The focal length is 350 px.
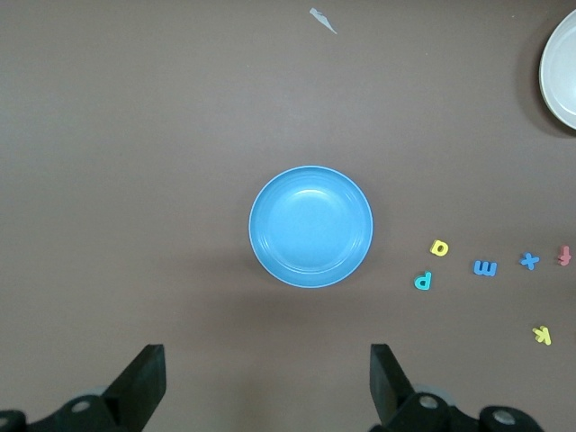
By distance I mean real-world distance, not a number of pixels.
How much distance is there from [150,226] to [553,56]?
689 millimetres

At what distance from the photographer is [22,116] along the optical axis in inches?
22.19

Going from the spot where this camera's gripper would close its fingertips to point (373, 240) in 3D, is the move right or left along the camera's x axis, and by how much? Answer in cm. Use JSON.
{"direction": "right", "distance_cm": 14.8}

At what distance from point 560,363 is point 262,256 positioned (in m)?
0.554

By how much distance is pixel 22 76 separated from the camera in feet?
1.823

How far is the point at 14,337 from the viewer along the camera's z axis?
0.611 m

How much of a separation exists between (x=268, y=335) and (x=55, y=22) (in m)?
0.612

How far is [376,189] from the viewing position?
57.2cm

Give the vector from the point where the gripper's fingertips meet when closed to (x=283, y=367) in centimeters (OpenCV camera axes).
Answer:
(-0.2, 19.8, 44.9)

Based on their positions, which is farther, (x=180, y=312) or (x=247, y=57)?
(x=180, y=312)

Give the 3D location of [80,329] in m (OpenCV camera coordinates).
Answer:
(-0.370, 0.193, 0.608)

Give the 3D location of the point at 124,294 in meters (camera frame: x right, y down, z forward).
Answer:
(-0.287, 0.129, 0.600)

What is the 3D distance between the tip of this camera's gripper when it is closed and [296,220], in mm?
413

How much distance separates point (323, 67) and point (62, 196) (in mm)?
480

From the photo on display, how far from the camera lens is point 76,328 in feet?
1.996

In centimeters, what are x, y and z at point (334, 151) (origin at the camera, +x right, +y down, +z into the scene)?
(7.1, -11.1, 56.5)

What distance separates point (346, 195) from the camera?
56.1cm

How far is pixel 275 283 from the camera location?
1.950 ft

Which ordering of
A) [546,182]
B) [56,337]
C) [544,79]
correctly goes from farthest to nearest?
[56,337]
[546,182]
[544,79]

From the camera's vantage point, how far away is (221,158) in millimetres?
569

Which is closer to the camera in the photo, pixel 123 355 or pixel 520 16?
pixel 520 16

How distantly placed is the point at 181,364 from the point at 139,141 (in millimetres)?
391

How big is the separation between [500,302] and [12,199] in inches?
33.39

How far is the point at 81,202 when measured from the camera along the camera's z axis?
1.903 ft

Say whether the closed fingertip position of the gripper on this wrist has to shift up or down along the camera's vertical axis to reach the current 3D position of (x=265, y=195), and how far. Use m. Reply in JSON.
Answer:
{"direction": "up", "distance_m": 0.101}

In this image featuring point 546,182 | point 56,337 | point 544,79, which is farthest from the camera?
point 56,337

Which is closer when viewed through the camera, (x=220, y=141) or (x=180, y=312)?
(x=220, y=141)
